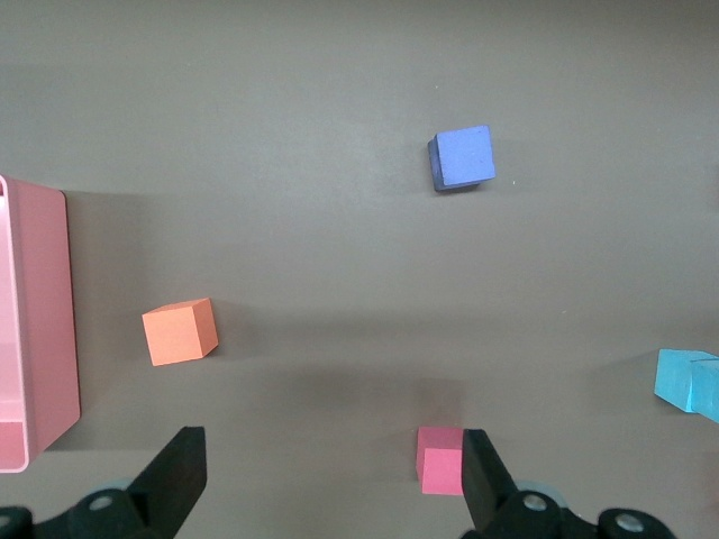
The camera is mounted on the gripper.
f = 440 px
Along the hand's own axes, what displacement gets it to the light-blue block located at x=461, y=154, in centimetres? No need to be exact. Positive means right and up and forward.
(12, 17, 33)
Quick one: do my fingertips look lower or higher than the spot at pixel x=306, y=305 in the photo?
lower
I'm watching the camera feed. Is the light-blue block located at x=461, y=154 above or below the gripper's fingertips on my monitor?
above
